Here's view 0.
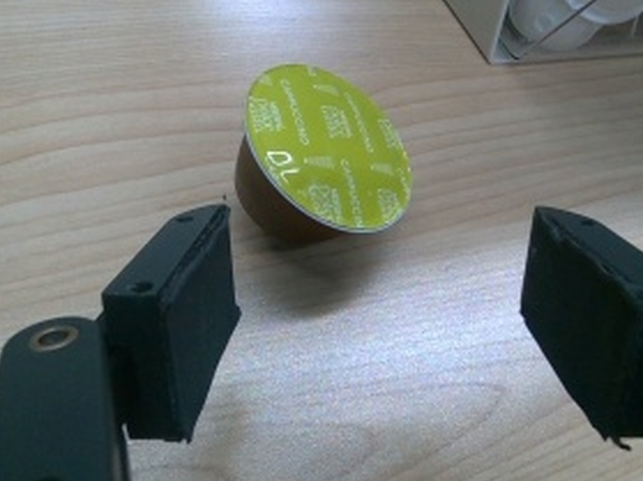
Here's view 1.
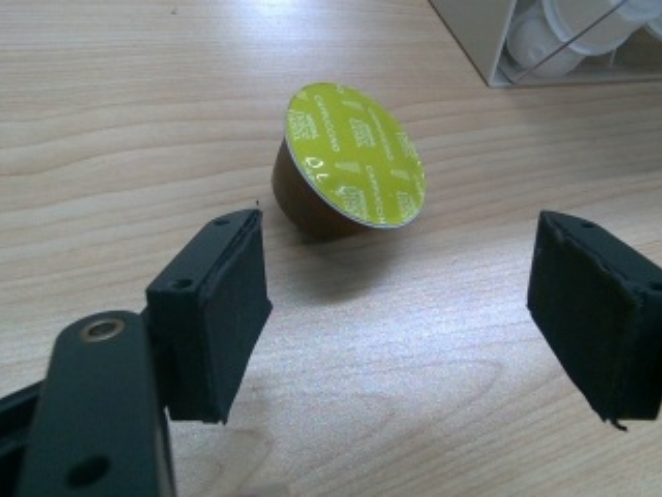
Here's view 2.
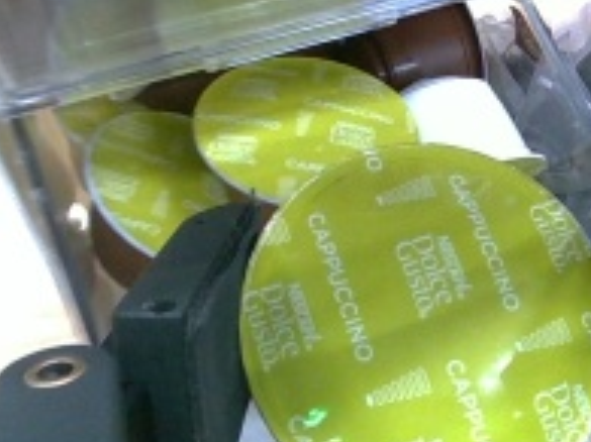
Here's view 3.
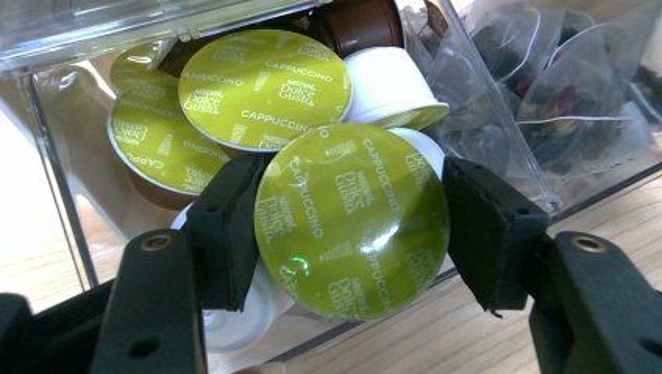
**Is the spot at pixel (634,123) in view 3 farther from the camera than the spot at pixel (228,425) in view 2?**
Yes.

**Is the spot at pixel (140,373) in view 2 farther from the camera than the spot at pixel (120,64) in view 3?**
No.

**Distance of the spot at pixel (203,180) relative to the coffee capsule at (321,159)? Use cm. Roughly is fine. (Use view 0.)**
About 6 cm.

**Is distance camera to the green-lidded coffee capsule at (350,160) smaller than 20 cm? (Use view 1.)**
Yes.

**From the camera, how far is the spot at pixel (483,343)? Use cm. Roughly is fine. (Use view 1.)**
About 15 cm.

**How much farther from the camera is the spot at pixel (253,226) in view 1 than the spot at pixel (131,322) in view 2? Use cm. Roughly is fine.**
3 cm.

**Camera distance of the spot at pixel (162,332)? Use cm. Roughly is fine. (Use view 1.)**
About 8 cm.

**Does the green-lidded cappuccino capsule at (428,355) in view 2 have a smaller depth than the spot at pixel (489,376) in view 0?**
Yes.

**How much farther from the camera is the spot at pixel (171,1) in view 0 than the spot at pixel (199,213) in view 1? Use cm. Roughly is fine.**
6 cm.

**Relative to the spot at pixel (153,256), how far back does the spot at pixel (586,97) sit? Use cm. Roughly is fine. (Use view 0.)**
About 13 cm.

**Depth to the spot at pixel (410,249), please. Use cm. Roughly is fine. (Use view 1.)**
About 17 cm.

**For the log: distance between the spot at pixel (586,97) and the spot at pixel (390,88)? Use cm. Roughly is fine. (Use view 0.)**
About 9 cm.

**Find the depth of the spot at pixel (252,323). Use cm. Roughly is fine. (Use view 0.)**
About 14 cm.

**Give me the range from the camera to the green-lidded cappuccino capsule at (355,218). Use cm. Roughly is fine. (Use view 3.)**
About 8 cm.

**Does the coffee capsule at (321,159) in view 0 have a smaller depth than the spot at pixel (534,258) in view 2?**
No.

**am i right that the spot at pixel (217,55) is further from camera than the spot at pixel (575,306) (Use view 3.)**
Yes.

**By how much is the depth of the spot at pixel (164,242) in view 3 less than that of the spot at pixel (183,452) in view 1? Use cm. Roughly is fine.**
5 cm.

